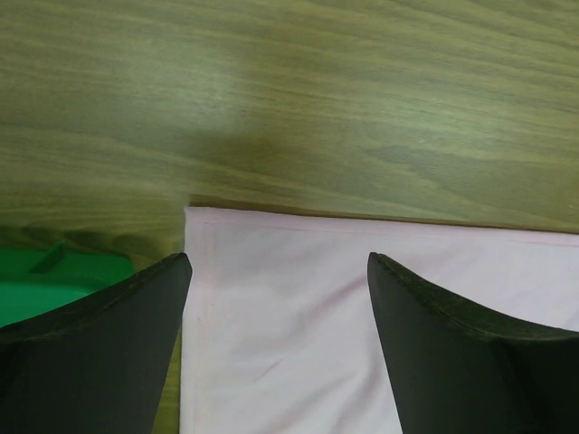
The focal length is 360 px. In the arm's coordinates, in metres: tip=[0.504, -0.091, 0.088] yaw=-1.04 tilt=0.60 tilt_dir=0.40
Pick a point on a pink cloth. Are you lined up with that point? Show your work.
Pink cloth: pixel (282, 353)
Going straight down, the gripper lands at: (272, 217)
Offset right in the image ≈ 0.004 m
Offset up in the image ≈ -0.101 m
Image right, in the arm's axes = (cos(yaw), sin(yaw)) = (cos(-1.04), sin(-1.04)) = (0.506, -0.862)
Image up, in the arm's axes = (-sin(yaw), cos(yaw)) = (0.862, 0.506)
Move = offset right × image right + offset up × image up = 0.004 × (0.506, -0.862) + (-0.101) × (0.862, 0.506) = (-0.085, -0.055) m
New position = tip + move = (0.504, -0.091) + (-0.085, -0.055) = (0.419, -0.146) m
Distance to move = √((-0.085)² + (-0.055)²) = 0.101 m
Lined up (within 0.02 m)? 0.101 ≥ 0.02, so no
